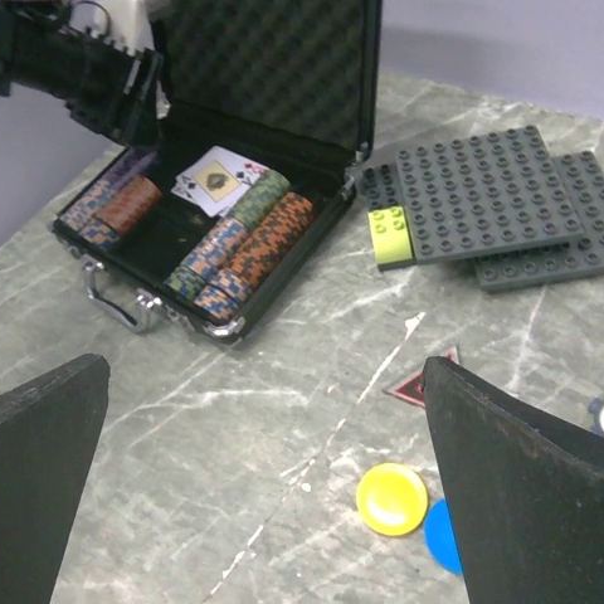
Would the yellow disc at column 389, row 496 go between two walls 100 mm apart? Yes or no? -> yes
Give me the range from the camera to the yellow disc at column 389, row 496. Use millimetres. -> Approximately 390 mm.
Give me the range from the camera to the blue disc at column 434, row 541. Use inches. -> About 14.4 in from the camera.
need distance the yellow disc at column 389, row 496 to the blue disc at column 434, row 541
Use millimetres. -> Just about 42 mm.
